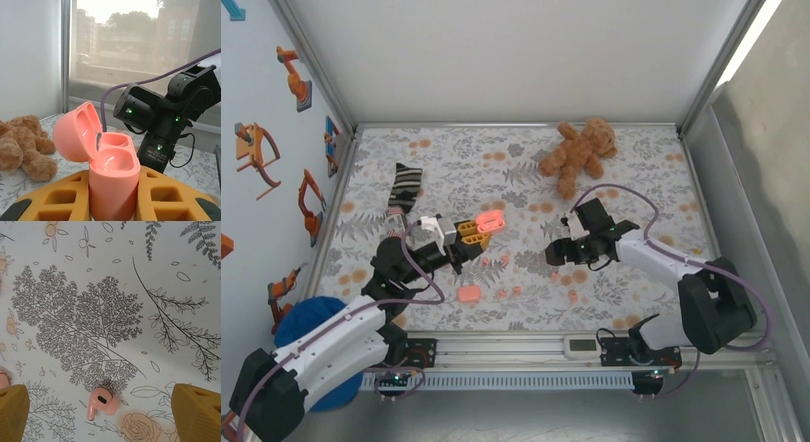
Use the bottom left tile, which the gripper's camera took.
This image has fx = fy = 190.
Using the gripper's own axes, the move from the fingertips to the tiny salmon-pink plastic earbud at pixel (100, 403) is 0.0 centimetres left, 3.9 centimetres down and 2.8 centimetres forward.
